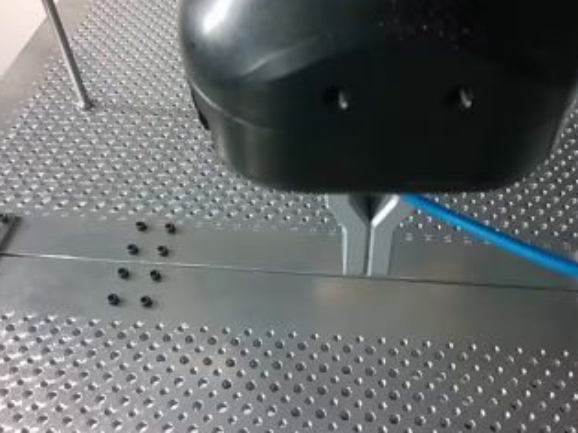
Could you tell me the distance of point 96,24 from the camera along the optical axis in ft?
2.829

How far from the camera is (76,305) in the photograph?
0.526m

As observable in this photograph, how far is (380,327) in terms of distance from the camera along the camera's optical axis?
19.63 inches

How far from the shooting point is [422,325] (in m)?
0.498

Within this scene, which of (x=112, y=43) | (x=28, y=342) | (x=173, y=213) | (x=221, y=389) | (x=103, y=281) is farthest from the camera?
(x=112, y=43)

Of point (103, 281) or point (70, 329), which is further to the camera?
point (103, 281)

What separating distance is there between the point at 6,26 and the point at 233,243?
155.5 centimetres

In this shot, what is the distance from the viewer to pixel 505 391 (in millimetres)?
453

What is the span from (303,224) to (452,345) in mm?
195

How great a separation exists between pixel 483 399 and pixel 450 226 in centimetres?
19.0

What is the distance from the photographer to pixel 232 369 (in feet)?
1.561

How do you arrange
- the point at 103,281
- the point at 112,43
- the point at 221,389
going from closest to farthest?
the point at 221,389 → the point at 103,281 → the point at 112,43

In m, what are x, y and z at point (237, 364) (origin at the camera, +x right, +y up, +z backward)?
(-0.044, -0.127, -0.479)

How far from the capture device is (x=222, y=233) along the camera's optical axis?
580 mm

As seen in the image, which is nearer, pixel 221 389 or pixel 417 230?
pixel 221 389

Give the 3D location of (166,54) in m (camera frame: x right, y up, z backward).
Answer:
(-0.172, 0.228, -0.806)

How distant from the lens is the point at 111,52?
810 mm

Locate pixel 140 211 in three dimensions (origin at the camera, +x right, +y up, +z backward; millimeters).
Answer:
(-157, 5, -603)

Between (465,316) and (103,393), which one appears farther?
(465,316)

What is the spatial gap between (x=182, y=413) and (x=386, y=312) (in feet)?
0.646

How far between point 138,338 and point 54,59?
1.575 feet

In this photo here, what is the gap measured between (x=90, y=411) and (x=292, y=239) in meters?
0.240

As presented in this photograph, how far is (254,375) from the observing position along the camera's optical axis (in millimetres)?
472
